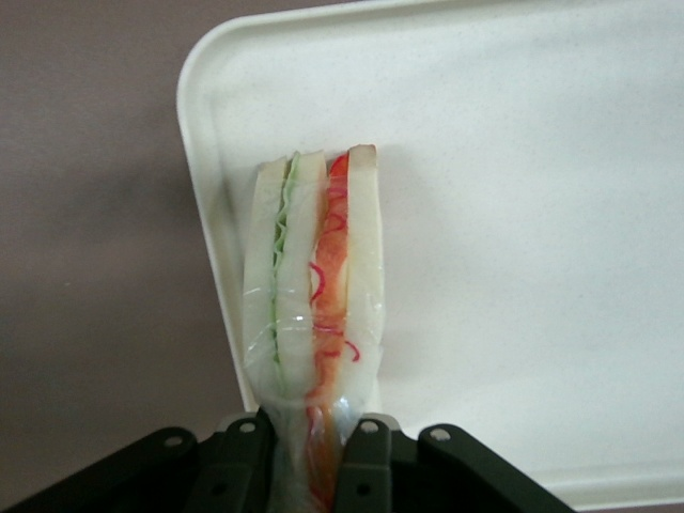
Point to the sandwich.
(316, 278)

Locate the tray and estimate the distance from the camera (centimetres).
(514, 214), 19 cm

